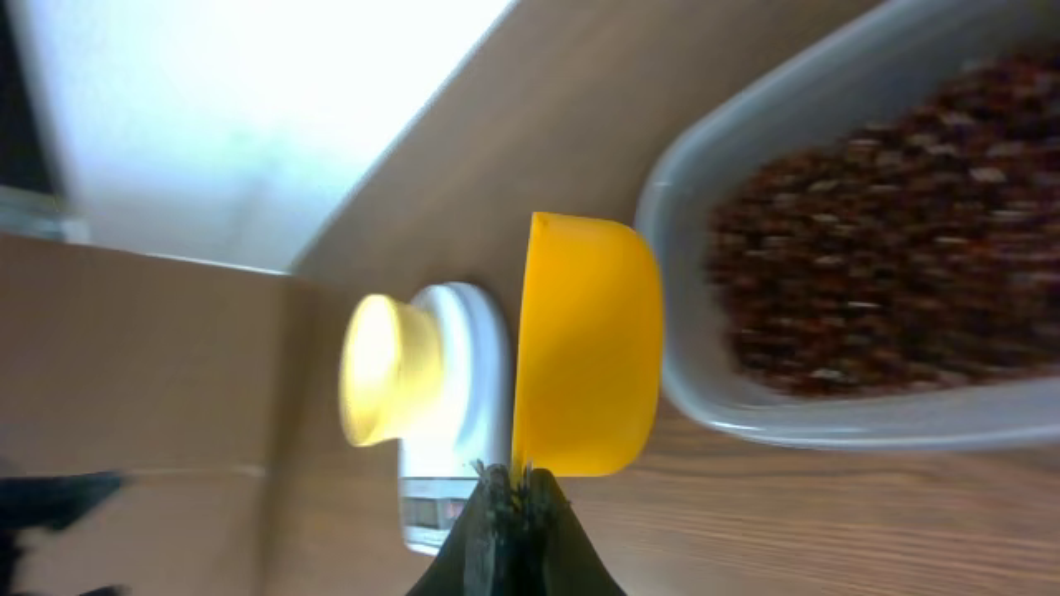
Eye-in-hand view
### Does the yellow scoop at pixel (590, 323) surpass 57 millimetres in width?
no

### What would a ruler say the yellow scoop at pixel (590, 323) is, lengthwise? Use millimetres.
57

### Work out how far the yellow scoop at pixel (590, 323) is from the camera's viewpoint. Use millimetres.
112

